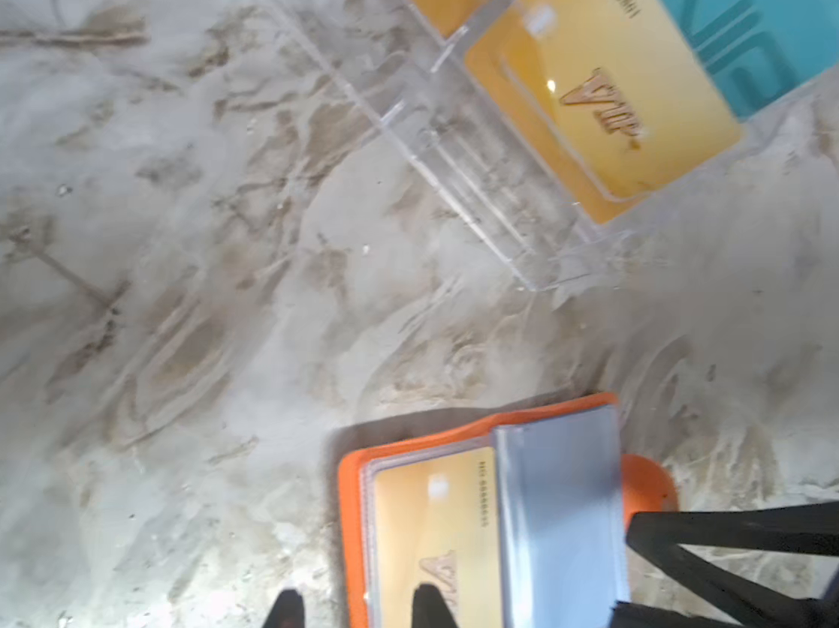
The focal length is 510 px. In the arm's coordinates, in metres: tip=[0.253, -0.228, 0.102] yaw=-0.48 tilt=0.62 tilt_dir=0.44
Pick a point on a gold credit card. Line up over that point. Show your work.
Gold credit card: at (426, 530)
Going straight down, the gripper lands at: (246, 490)
Gap right in the picture ≈ 0.065 m
Gap up in the picture ≈ -0.019 m
Picture right, in the arm's axes = (cos(yaw), sin(yaw)) = (cos(-0.48), sin(-0.48)) = (0.887, -0.462)
Picture up, in the arm's axes = (-sin(yaw), cos(yaw)) = (0.462, 0.887)
Move = gap right × picture right + gap up × picture up = 0.065 × (0.887, -0.462) + (-0.019) × (0.462, 0.887) = (0.049, -0.047) m
New position = tip + move = (0.253, -0.228) + (0.049, -0.047) = (0.302, -0.275) m
Length of the move = √(0.049² + (-0.047)²) = 0.068 m
Lined up to begin with (within 0.02 m)? 0.068 ≥ 0.02, so no
